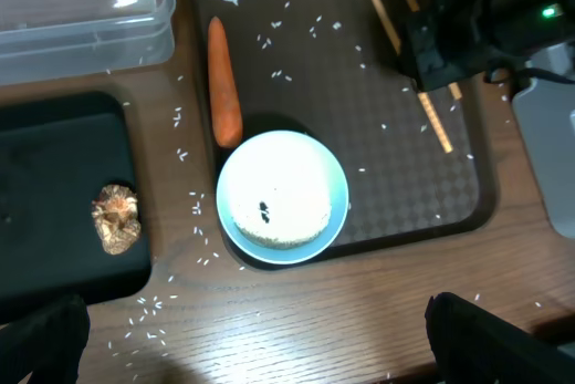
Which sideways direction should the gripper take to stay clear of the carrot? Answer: Right
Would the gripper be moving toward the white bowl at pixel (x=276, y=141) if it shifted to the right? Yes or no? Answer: Yes
